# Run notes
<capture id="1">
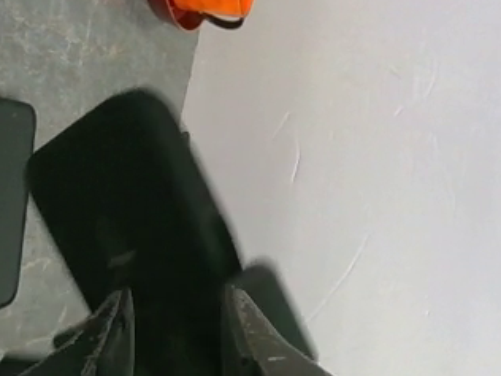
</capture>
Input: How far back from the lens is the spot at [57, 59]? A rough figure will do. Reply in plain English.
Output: The camera's distance to the spot at [57, 59] comes out to 490 mm.
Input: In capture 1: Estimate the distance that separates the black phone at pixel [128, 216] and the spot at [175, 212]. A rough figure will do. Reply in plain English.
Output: Going straight from the black phone at pixel [128, 216] to the spot at [175, 212] covers 17 mm.
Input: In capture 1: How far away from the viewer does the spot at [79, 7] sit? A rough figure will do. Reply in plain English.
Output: The camera is separated from the spot at [79, 7] by 515 mm.
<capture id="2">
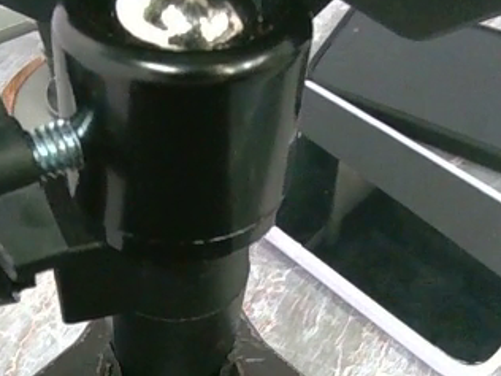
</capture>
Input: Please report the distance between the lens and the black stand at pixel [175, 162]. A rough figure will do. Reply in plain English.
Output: The black stand at pixel [175, 162] sits 68 mm from the camera.
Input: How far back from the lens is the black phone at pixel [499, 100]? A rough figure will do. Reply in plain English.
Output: The distance between the lens and the black phone at pixel [499, 100] is 296 mm.
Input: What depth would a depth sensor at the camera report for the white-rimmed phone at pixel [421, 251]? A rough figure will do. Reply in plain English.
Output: In this image, the depth of the white-rimmed phone at pixel [421, 251] is roughly 250 mm.
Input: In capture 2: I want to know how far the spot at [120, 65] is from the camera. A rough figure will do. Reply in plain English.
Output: The z-distance from the camera to the spot at [120, 65] is 62 mm.
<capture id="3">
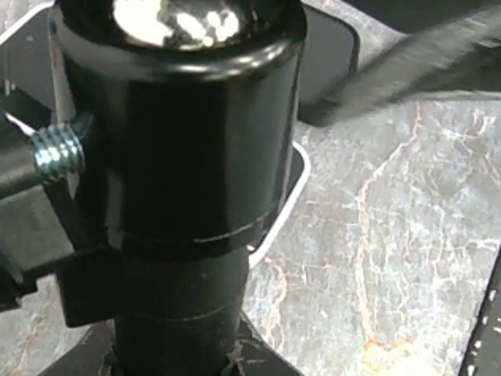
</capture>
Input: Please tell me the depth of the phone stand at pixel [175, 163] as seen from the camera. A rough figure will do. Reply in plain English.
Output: The camera sees the phone stand at pixel [175, 163] at a depth of 69 mm.
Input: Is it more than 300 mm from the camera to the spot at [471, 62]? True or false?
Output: false
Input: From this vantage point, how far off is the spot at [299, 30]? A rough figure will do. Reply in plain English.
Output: By my estimate, the spot at [299, 30] is 71 mm from the camera.
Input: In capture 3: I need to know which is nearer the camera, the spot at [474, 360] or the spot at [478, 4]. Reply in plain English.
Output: Between the spot at [478, 4] and the spot at [474, 360], the nearer to the camera turns out to be the spot at [478, 4].
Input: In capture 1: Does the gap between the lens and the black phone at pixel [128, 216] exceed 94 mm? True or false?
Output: true
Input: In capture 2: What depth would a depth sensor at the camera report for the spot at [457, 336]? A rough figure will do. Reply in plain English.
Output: Along the camera's viewing axis, the spot at [457, 336] is 230 mm out.
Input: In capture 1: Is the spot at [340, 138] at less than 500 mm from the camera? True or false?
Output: false
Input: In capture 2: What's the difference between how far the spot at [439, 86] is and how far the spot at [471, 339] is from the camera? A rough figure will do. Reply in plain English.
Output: Subtracting the depth of the spot at [471, 339] from that of the spot at [439, 86] gives 72 mm.
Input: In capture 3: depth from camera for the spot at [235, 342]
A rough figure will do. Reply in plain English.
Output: The spot at [235, 342] has a depth from the camera of 103 mm.
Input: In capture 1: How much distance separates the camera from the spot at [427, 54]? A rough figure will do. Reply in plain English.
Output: The distance between the lens and the spot at [427, 54] is 893 mm.
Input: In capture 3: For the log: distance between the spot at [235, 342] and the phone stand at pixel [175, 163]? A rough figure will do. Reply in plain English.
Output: The distance from the spot at [235, 342] to the phone stand at pixel [175, 163] is 45 mm.
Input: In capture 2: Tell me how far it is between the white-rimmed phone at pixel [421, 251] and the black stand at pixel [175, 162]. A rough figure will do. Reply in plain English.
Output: The Euclidean distance from the white-rimmed phone at pixel [421, 251] to the black stand at pixel [175, 162] measures 199 mm.
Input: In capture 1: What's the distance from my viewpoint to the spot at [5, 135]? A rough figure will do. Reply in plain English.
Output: Looking through the camera, the spot at [5, 135] is about 409 mm away.
